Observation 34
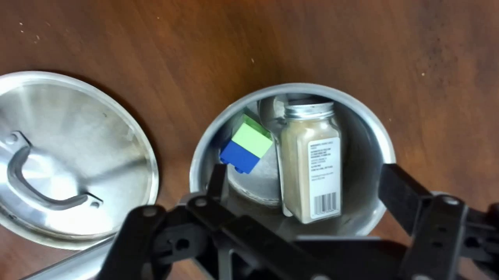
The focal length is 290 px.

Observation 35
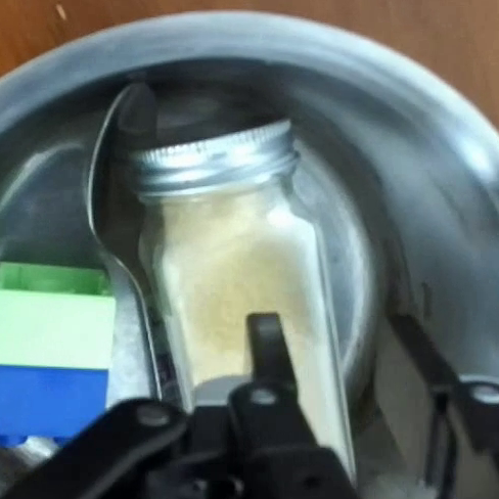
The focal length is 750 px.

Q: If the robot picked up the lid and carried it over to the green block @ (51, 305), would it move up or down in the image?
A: down
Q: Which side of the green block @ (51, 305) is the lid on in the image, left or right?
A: right
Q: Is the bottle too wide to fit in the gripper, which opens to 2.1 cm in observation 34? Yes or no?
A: yes
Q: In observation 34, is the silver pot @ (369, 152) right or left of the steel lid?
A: right
